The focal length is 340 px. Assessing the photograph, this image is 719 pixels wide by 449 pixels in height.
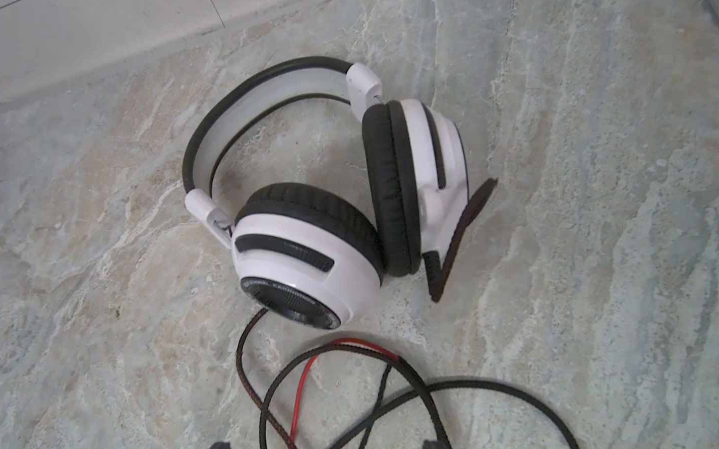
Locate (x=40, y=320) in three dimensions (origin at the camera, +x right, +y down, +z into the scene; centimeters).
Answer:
(-30.8, 8.5, 29.0)

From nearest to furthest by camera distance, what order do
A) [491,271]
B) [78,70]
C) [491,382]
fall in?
[491,382] < [491,271] < [78,70]

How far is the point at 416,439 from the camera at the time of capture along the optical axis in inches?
8.65

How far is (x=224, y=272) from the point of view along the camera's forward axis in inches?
11.13

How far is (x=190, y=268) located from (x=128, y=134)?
6.91 inches

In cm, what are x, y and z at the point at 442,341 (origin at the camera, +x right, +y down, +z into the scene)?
(5.8, 7.9, 24.1)

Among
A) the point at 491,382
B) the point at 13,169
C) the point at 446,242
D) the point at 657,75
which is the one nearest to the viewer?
the point at 446,242

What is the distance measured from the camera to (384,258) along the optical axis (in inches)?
8.00

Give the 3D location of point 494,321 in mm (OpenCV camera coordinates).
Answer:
(93, 65, 242)

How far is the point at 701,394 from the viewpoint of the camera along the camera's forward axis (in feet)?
0.703

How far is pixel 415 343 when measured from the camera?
0.242 metres

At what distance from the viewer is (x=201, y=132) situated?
11.38 inches

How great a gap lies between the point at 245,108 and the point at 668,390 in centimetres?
36.3

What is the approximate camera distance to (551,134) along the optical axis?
0.289m

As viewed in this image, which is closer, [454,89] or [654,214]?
[654,214]

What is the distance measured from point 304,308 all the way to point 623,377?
203 millimetres

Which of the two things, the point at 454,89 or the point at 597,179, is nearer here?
the point at 597,179

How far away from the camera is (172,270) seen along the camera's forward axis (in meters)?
0.290

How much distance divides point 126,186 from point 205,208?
0.166 meters

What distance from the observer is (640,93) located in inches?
11.46

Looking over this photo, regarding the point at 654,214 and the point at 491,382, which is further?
the point at 654,214

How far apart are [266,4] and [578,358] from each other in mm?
439

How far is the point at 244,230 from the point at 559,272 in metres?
0.214
